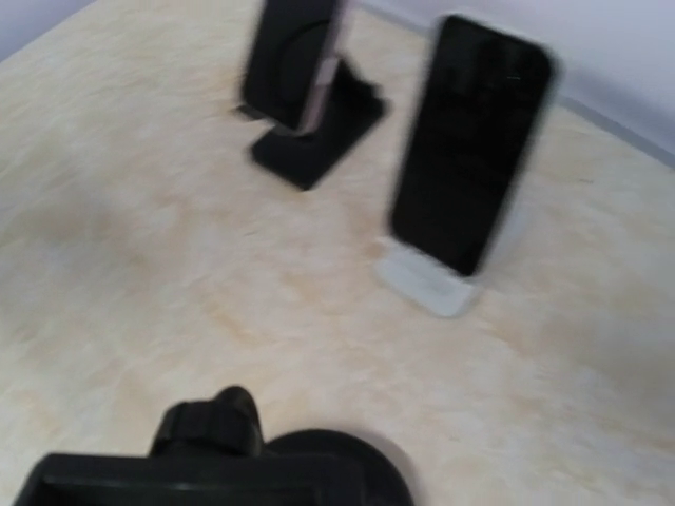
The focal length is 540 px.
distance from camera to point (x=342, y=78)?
43.1 centimetres

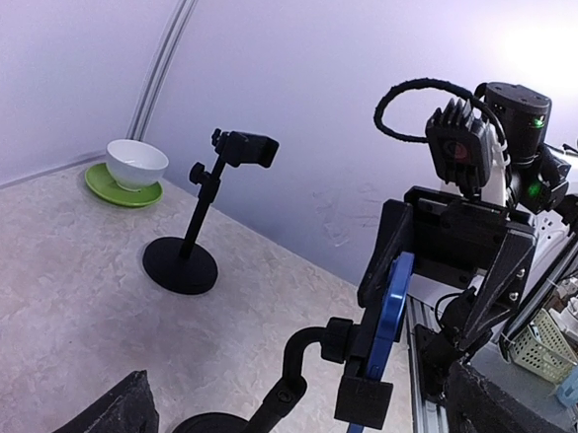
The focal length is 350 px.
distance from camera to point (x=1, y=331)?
25.4 centimetres

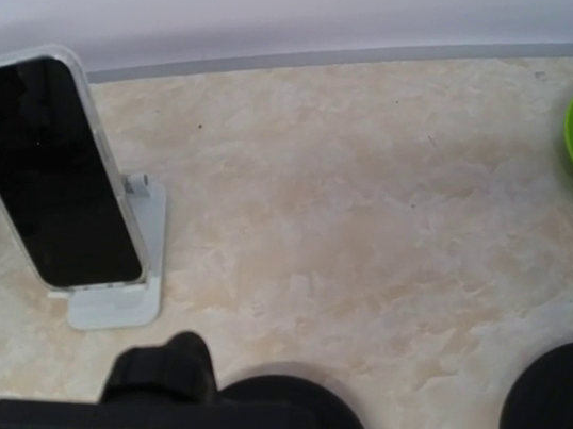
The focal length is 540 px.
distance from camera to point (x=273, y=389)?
31.1 centimetres

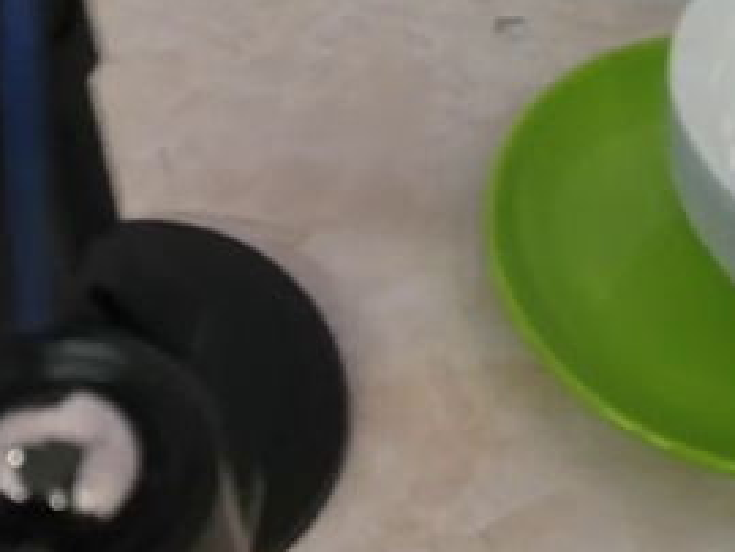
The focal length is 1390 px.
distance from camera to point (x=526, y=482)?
34.8 centimetres

